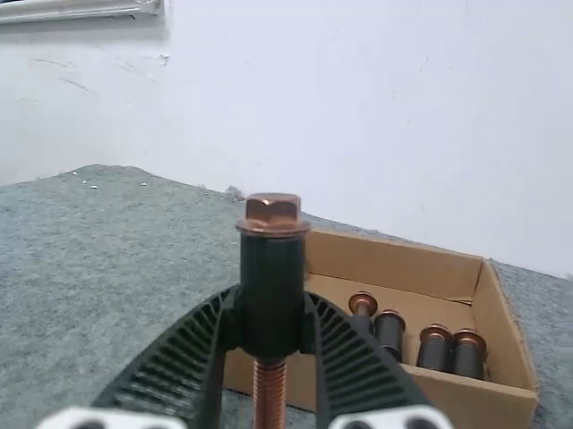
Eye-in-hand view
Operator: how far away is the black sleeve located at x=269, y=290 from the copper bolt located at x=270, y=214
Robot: 2.1 centimeters
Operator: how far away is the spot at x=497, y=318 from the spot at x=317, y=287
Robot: 13.9 centimeters
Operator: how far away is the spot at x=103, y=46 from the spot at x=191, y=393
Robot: 61.9 centimeters
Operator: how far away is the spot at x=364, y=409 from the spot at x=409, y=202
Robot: 40.2 centimeters
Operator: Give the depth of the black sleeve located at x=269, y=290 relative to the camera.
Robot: 10.9 centimeters
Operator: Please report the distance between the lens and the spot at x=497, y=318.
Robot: 27.1 centimeters
